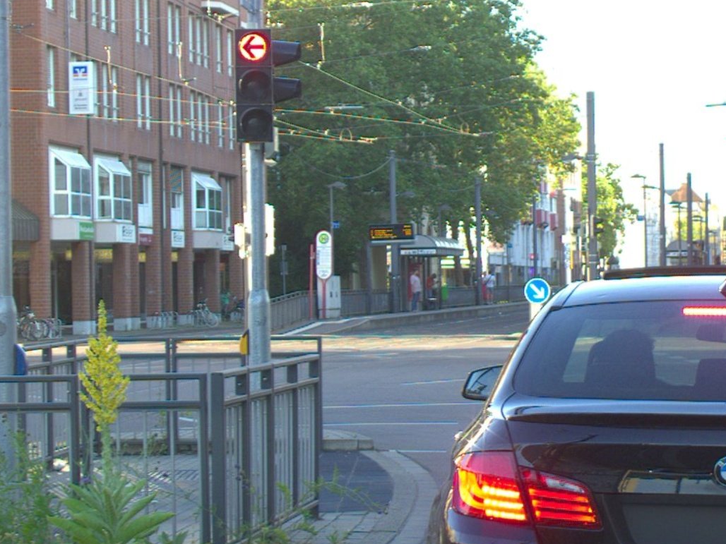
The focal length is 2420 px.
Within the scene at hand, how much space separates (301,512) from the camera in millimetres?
12700

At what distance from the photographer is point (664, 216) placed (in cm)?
7930

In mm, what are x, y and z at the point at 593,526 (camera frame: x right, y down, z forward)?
(640, 701, 6702)

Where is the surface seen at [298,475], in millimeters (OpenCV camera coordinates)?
(-342, 1076, 12806)

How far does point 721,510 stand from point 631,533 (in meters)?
0.30

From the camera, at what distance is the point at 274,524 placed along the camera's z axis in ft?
40.0

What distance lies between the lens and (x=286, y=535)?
38.9 ft

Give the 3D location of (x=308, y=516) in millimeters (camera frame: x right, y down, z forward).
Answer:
(-280, 1256, 12467)

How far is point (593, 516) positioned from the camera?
675 cm

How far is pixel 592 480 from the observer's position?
6.68 m

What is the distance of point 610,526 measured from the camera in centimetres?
663

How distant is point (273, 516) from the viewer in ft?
40.0

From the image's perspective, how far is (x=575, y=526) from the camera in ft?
22.1
